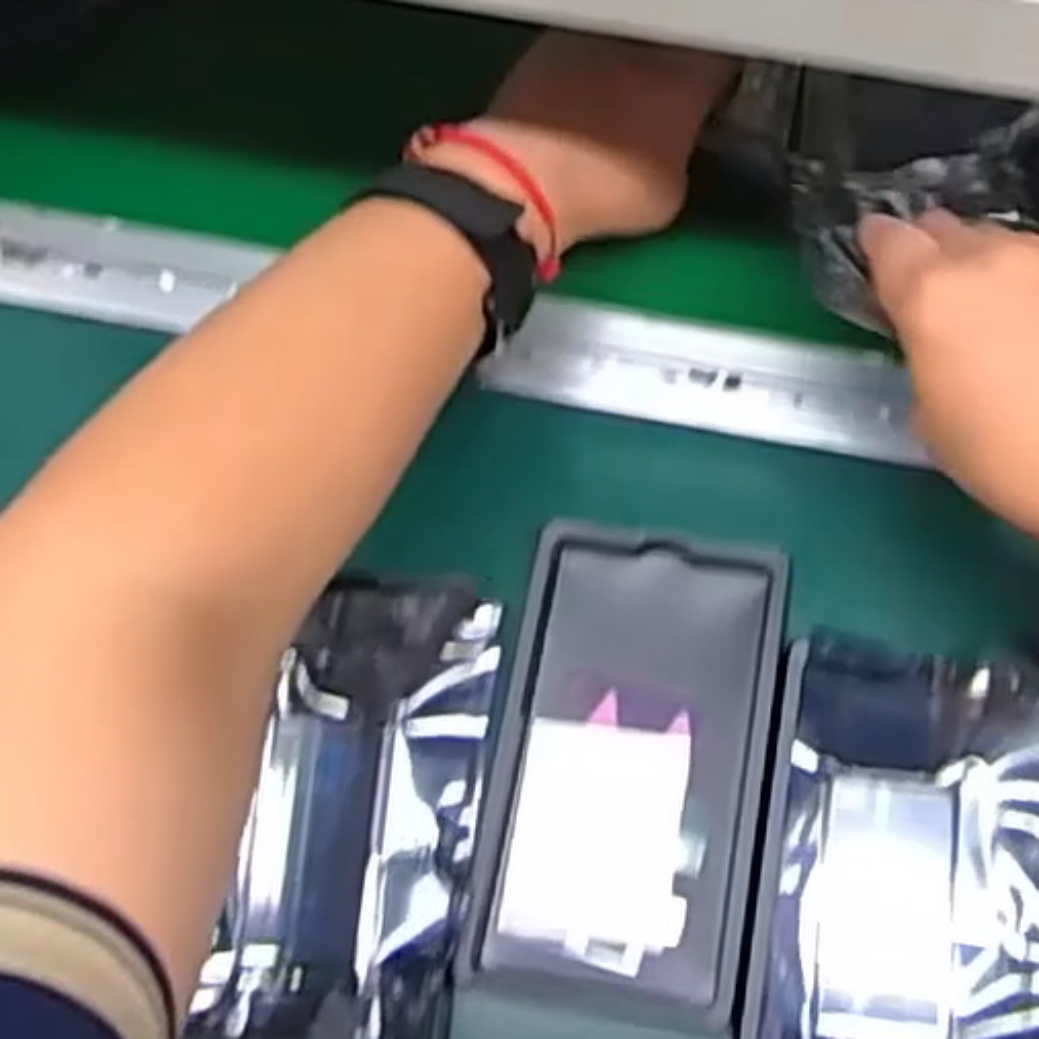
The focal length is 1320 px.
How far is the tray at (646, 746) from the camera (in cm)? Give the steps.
Edge pixels: (671, 538), (600, 1015)
Physical size ≈ 16.8 cm
Apparent size = √((671 - 600)² + (1015 - 538)²) = 482 px
Depth = focal length × physical size / apparent size = 1320 × 16.8 / 482 = 46.0 cm
